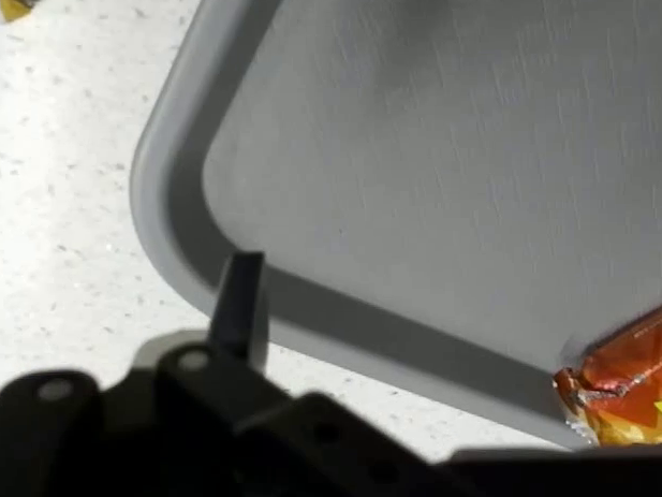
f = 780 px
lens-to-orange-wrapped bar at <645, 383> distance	27.6 centimetres.
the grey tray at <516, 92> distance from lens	23.2 centimetres.
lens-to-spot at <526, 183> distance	25.2 centimetres.
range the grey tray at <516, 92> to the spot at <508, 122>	1.0 centimetres.
